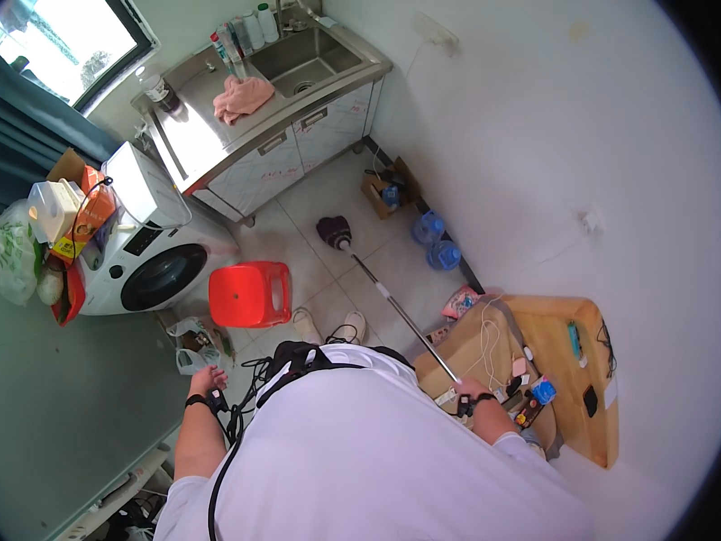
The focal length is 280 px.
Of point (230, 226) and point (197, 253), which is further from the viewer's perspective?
point (230, 226)

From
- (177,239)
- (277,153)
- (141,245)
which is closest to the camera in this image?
(141,245)

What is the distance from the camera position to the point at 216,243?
50.13 inches

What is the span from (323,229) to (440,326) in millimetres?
828

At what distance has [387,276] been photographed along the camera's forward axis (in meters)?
1.477

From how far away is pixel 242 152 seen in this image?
2.523ft

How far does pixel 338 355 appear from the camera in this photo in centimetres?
46.9

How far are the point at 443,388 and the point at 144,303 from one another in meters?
1.355

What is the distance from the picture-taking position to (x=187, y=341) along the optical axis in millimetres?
1159

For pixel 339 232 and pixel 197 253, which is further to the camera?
pixel 339 232

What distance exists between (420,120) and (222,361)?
1.426m

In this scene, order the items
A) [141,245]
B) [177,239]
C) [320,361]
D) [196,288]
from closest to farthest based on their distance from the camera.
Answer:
[320,361], [141,245], [177,239], [196,288]

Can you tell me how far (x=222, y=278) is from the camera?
39.65 inches

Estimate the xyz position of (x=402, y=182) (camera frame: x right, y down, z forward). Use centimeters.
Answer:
(21.8, -44.0, 133.3)

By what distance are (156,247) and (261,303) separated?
0.465 metres

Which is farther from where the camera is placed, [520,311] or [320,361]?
[520,311]

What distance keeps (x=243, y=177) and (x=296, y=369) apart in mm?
765

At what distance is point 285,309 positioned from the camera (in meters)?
1.304

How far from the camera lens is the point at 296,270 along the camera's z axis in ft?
4.670

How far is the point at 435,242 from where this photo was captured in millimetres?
1376

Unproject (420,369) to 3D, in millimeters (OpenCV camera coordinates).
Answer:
(265, 425, 1129)

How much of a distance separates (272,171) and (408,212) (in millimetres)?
748

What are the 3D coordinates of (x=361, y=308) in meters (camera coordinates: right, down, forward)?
(0.007, 0.196, 1.421)
